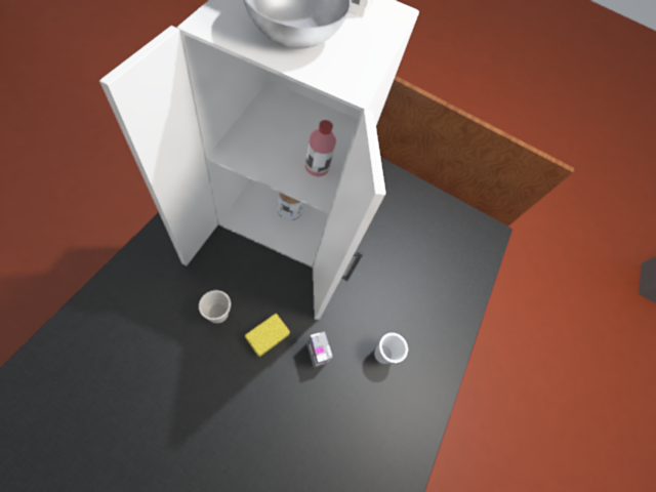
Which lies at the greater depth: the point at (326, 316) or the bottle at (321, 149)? point at (326, 316)
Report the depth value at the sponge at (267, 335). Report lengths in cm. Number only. 95.8
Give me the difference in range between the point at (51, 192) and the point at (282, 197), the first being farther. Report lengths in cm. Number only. 73.9
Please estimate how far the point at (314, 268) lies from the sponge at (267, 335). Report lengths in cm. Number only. 24.2
